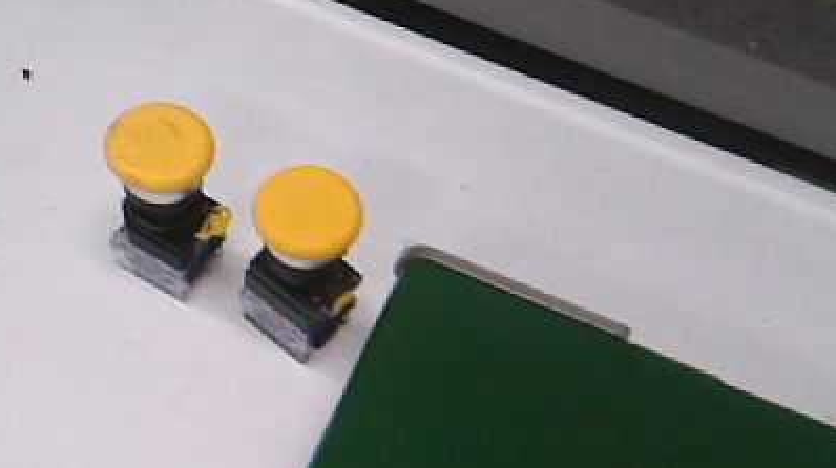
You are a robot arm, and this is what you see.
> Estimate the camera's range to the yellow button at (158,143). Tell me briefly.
Roughly 35.8 cm.
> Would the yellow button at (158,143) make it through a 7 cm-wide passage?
Yes
